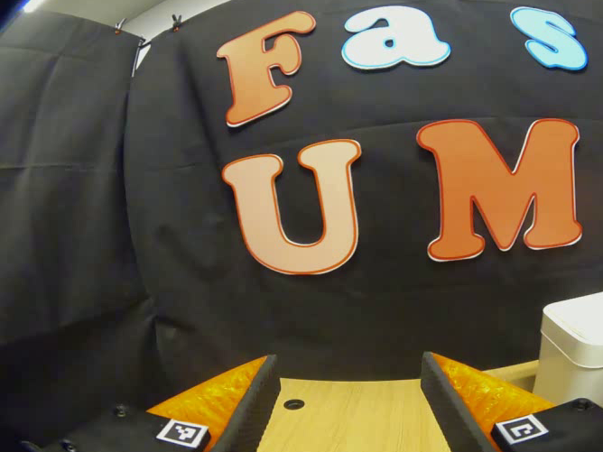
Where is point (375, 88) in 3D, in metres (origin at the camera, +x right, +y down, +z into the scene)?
(0.135, -0.312, 0.502)

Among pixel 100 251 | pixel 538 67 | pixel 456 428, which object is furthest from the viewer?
pixel 100 251

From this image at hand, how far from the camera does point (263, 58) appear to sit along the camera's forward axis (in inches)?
22.68

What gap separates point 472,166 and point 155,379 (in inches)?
34.46

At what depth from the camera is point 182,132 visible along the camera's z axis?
64.6 centimetres

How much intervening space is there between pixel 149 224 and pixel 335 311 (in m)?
0.484

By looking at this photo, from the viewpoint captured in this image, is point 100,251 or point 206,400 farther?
point 100,251

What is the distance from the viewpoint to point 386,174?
51.2cm

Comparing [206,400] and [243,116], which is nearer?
[206,400]

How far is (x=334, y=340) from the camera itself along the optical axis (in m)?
0.581

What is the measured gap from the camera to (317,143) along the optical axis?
54.8cm

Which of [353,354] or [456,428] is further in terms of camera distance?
[353,354]

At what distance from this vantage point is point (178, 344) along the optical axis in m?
0.624

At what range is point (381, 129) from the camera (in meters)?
0.506

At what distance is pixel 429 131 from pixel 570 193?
12.81 inches

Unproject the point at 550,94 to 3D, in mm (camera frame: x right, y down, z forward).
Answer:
(469, -308, 350)

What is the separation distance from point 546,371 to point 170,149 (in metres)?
0.922

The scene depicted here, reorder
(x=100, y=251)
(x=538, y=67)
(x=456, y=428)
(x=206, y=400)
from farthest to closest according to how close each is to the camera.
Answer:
(x=100, y=251), (x=538, y=67), (x=206, y=400), (x=456, y=428)

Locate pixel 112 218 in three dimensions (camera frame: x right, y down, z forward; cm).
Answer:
(-45.5, -2.3, 58.4)

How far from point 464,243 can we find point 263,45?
2.232 ft

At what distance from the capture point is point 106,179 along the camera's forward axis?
0.598 meters

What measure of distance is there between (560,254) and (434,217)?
11.64 inches

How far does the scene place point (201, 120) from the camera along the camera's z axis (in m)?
0.655
